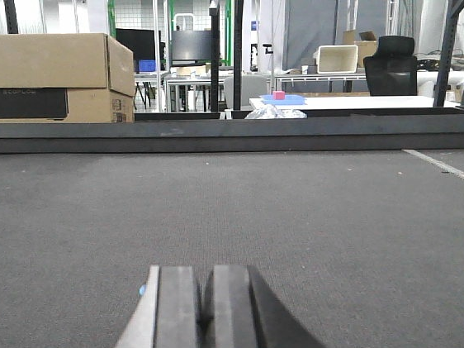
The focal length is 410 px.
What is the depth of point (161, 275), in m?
0.11
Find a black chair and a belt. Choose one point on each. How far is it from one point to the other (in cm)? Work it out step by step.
Black chair: at (392, 56), depth: about 282.0 cm
Belt: at (310, 215), depth: about 61.3 cm
Difference in the image plane: about 147.0 cm
Depth difference = 282.0 - 61.3 = 220.7 cm
Distance = sqrt(difference in the image plane^2 + depth difference^2) = sqrt(147.0^2 + 220.7^2) = 265.2 cm
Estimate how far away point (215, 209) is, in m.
0.65
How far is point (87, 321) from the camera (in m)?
0.38
